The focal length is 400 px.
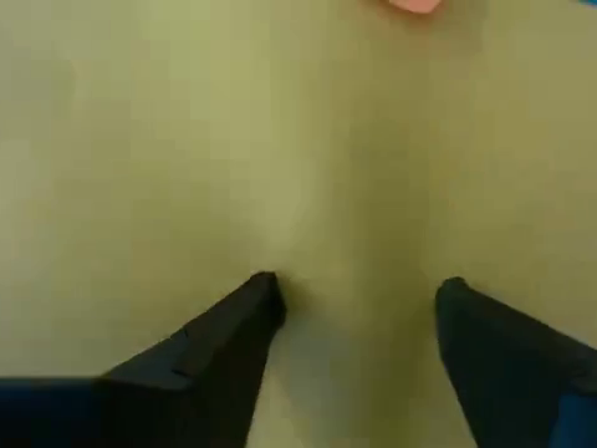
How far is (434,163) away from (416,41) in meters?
0.031

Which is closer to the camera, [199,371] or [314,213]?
[199,371]

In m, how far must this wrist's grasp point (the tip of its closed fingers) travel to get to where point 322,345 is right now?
0.016

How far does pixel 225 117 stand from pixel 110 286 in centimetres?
5.0

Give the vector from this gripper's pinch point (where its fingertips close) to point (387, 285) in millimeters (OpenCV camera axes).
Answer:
(8, -5, -10)

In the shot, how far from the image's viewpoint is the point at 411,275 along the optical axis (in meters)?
0.099

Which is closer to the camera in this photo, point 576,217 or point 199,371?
point 199,371

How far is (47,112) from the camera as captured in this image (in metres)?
0.100

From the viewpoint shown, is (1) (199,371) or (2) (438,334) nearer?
(1) (199,371)

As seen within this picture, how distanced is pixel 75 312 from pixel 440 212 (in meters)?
0.093

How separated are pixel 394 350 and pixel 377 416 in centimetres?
1.7

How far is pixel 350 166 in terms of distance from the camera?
0.324 feet

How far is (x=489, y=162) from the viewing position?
99 millimetres

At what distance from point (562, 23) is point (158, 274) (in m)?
0.119

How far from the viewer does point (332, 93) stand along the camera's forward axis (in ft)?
0.326

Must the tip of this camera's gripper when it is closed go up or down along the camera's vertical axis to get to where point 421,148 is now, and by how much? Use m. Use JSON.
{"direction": "up", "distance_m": 0.039}

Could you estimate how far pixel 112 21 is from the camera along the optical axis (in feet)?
0.329

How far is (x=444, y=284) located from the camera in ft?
0.323

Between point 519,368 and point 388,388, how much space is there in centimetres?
4.0

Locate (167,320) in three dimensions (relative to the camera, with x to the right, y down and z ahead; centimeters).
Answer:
(-3.2, 2.4, 9.9)

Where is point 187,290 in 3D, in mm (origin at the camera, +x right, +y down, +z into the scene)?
(-27, 16, 99)

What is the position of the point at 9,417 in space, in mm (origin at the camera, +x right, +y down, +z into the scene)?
(-25, 17, 35)

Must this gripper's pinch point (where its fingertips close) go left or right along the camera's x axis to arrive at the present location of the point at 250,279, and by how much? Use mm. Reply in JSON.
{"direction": "left", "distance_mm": 26}

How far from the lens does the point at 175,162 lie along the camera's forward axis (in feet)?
0.328

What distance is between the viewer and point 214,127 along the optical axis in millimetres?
100
